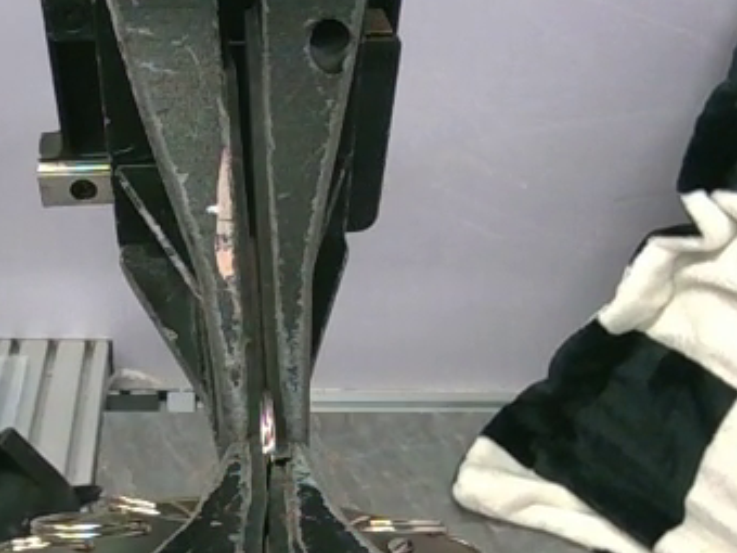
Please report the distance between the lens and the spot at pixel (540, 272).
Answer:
77.7 cm
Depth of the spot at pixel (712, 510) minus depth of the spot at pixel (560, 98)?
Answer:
-11.8 cm
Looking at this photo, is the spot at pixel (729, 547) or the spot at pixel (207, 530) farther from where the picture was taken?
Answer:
The spot at pixel (729, 547)
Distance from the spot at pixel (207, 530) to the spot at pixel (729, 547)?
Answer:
55.5 cm
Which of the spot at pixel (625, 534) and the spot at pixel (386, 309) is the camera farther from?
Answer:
The spot at pixel (386, 309)
